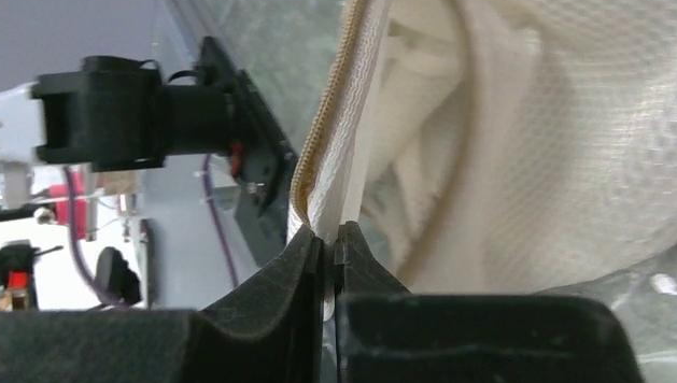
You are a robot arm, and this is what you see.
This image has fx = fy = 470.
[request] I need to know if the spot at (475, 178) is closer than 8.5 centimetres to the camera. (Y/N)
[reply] N
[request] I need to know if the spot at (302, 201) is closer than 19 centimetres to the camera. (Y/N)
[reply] Y
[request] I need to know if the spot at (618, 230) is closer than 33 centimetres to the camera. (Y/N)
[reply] Y
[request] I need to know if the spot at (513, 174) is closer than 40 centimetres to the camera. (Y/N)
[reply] Y
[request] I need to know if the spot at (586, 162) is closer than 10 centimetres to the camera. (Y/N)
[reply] N
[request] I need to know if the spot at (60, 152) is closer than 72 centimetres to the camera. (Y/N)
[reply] Y
